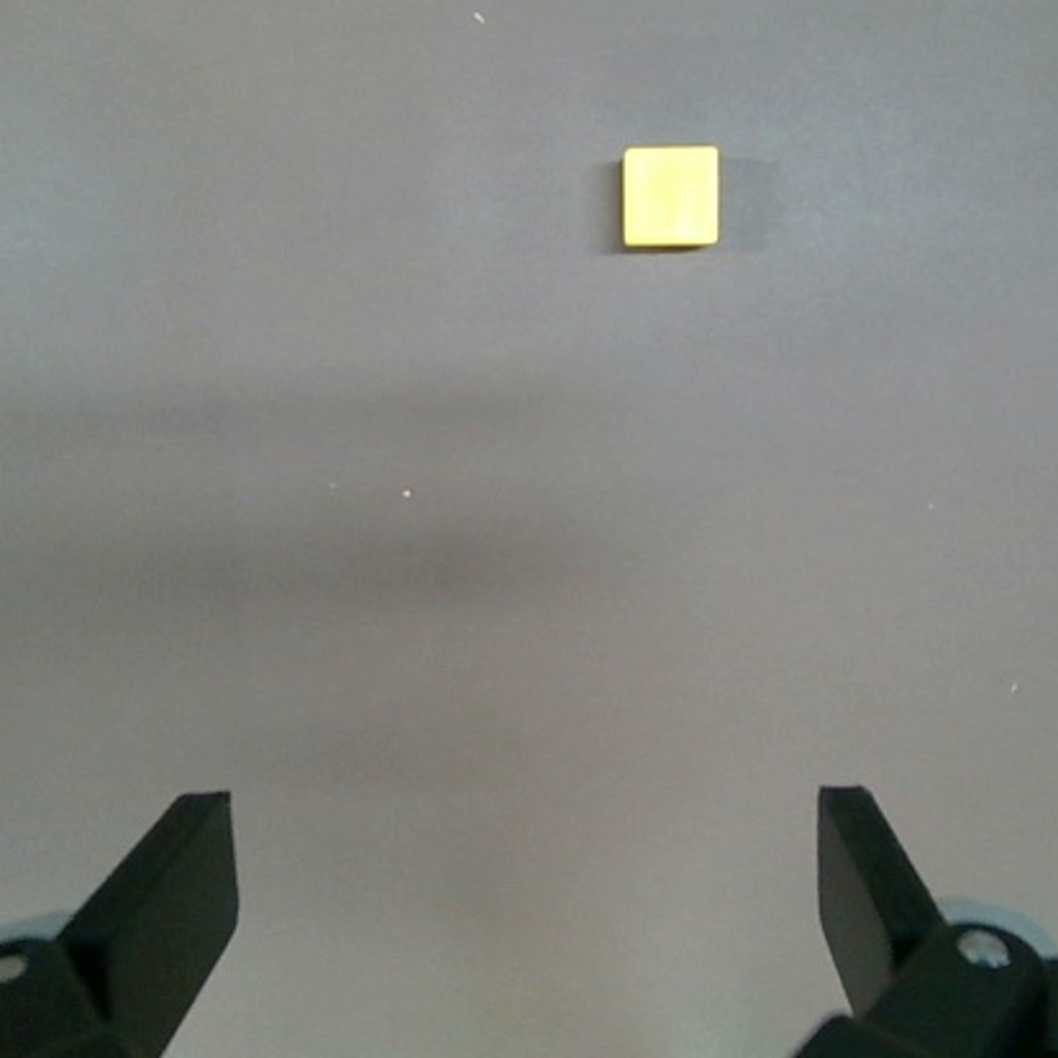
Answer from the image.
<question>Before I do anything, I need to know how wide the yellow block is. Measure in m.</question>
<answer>0.049 m.</answer>
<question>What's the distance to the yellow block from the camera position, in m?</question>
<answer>0.526 m.</answer>
